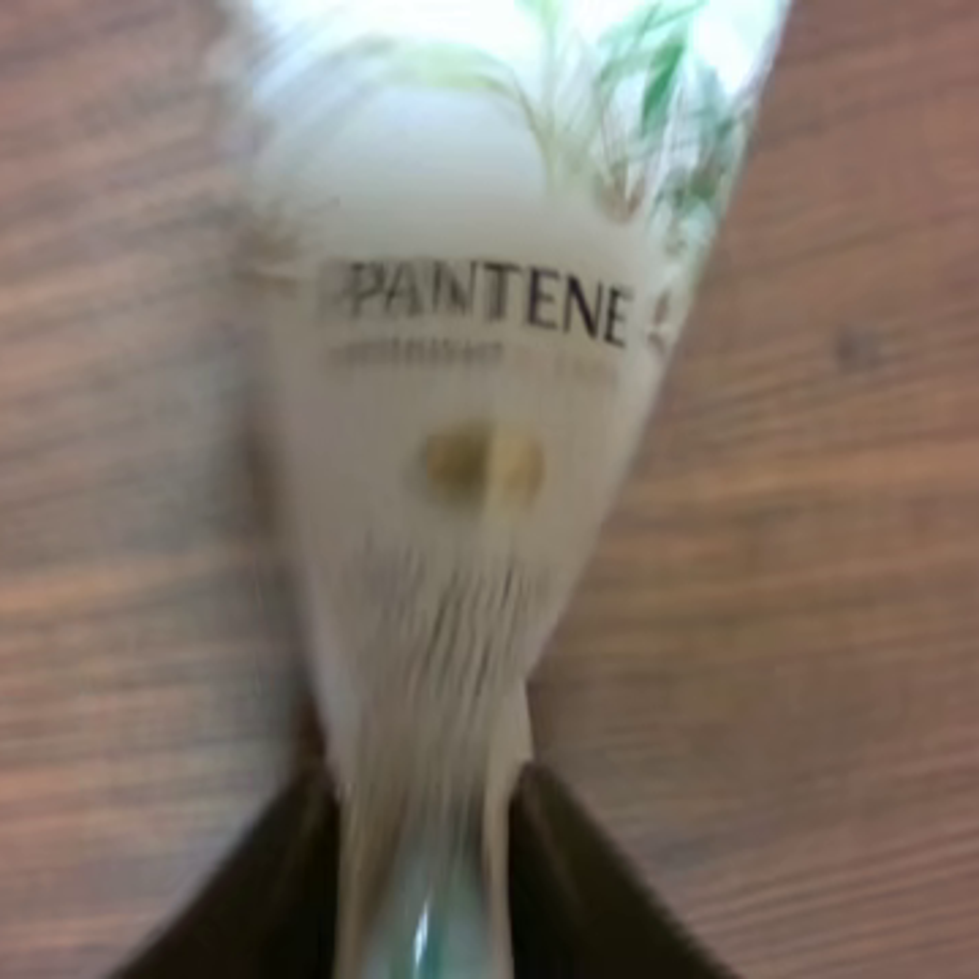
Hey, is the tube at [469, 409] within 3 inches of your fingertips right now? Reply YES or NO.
YES.

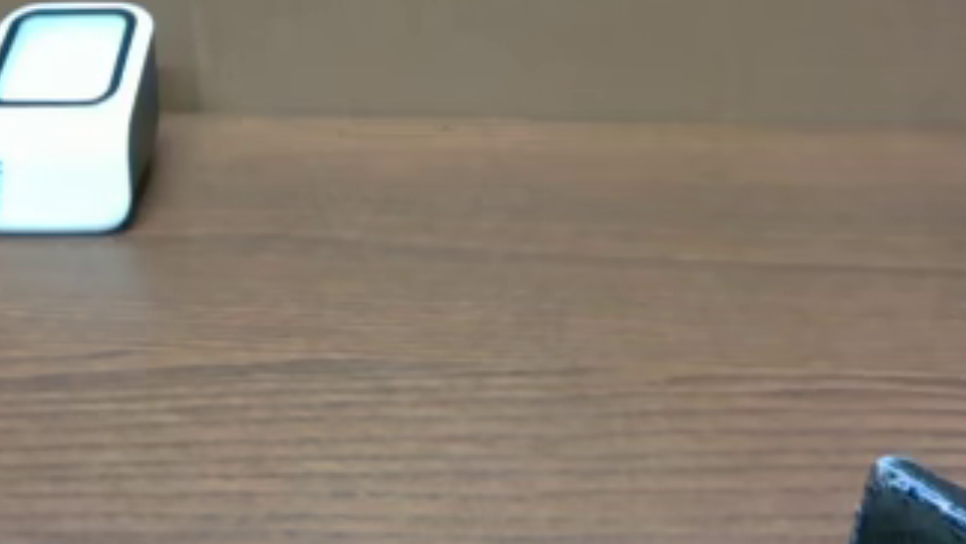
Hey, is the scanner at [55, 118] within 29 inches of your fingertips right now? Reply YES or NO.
YES.

